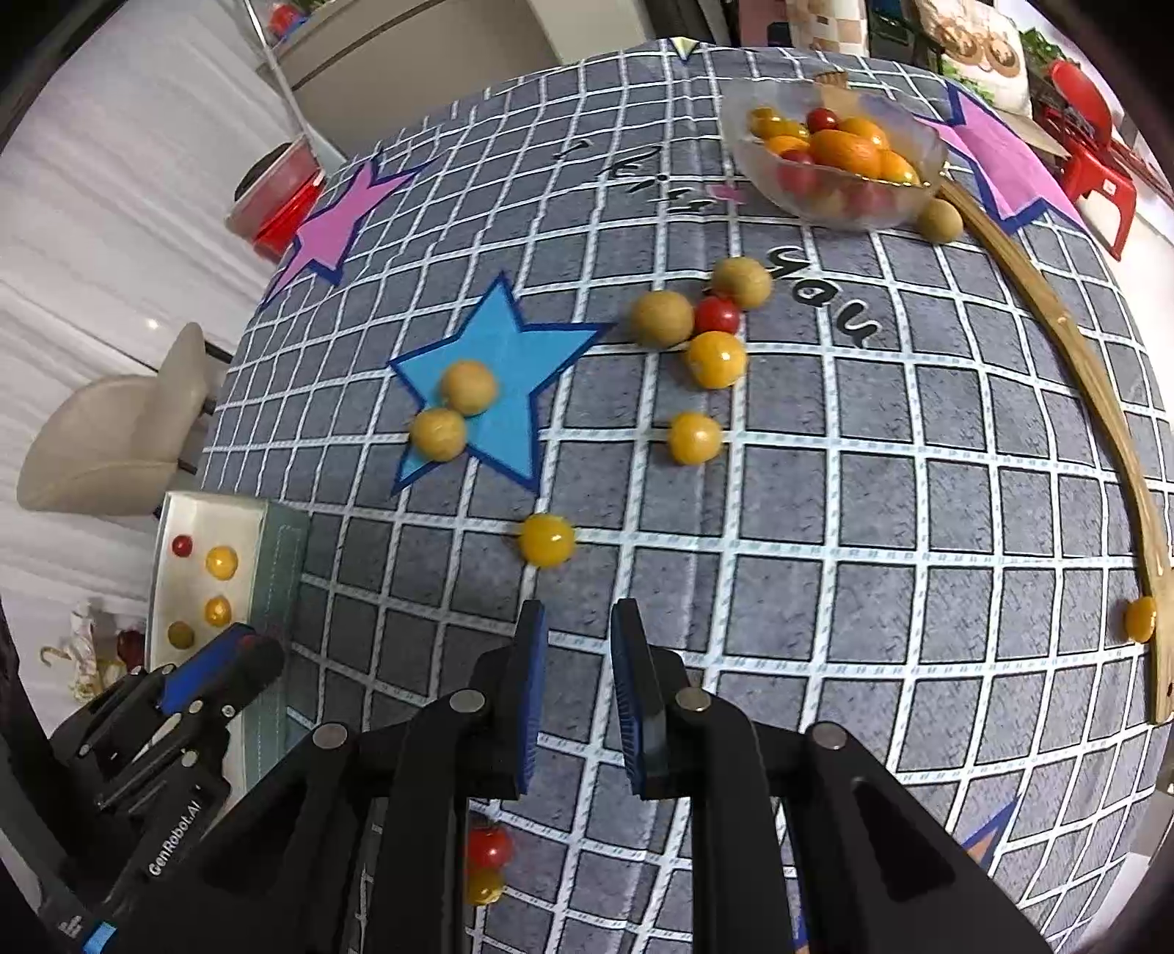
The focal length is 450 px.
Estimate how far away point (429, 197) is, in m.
0.29
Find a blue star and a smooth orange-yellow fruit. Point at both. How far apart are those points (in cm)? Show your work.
Blue star: at (523, 356), depth ≈ 21.2 cm
Smooth orange-yellow fruit: at (695, 435), depth ≈ 16.0 cm
Offset in the image plane ≈ 8.4 cm
Depth offset = 21.2 − 16.0 = 5.2 cm
Total distance = √(offset in the image plane² + depth offset²) = √(8.4² + 5.2²) = 9.9 cm
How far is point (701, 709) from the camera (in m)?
0.07
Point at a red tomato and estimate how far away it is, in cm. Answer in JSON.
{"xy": [715, 312], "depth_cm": 16.7}
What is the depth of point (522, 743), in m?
0.06
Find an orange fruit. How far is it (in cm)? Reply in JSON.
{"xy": [837, 153], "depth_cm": 13.4}
